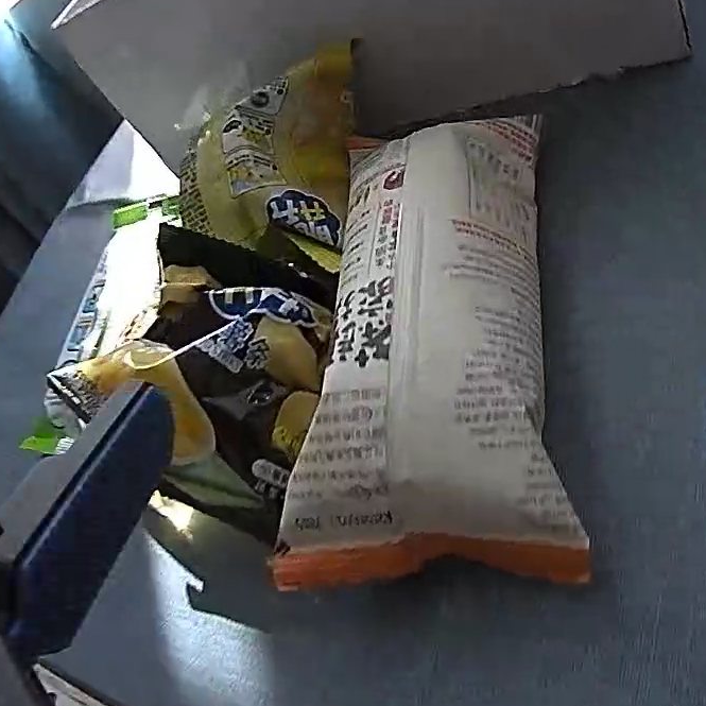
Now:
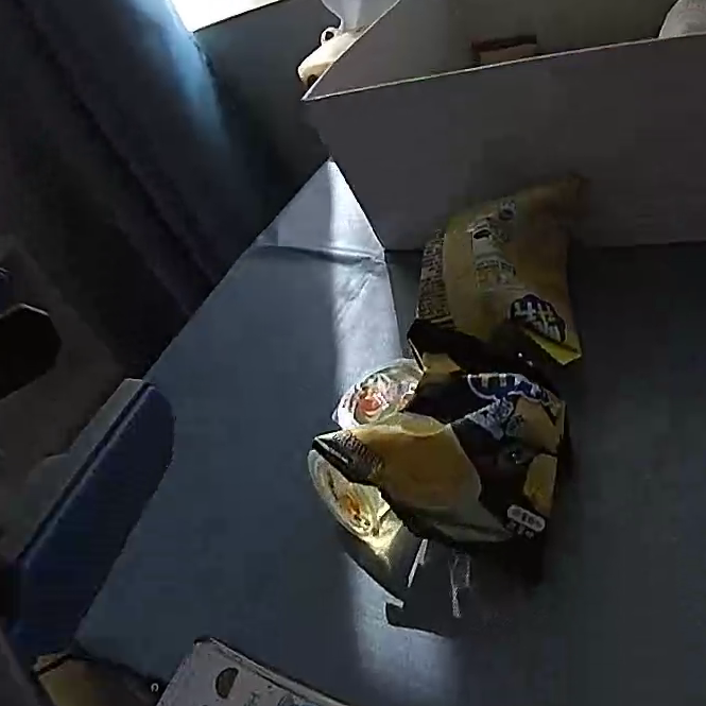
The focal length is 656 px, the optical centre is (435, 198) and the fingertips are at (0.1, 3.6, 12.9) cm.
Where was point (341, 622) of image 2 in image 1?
[145, 620]
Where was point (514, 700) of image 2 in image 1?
out of view
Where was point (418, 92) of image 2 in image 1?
out of view
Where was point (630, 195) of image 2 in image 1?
[423, 52]
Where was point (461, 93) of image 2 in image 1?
out of view
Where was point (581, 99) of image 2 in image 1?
out of view
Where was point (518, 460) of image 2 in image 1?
[265, 399]
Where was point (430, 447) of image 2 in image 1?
[153, 382]
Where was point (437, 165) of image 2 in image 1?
[198, 63]
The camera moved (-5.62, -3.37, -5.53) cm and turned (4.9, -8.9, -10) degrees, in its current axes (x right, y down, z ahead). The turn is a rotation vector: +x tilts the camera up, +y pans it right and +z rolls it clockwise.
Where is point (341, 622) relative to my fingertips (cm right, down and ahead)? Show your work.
Same point in image 1: (145, 620)
Lens distortion: too large to triangulate
Depth ≈ 23.0 cm
Right of the camera ≈ -3.9 cm
Down from the camera ≈ 17.7 cm
Offset = (right, down, depth) − fingertips = (-3.9, 17.7, 23.0) − (0.1, 3.6, 12.9) = (-4.0, 14.1, 10.1) cm
Between the fingers? no
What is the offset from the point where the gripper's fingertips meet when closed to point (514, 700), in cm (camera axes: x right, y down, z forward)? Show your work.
Same point in image 1: out of view, so can't triangulate
Depth ≈ 18.1 cm
Right of the camera ≈ 2.8 cm
Down from the camera ≈ 17.8 cm
Offset = (right, down, depth) − fingertips = (2.8, 17.8, 18.1) − (0.1, 3.6, 12.9) = (2.7, 14.2, 5.2) cm
Between the fingers? no
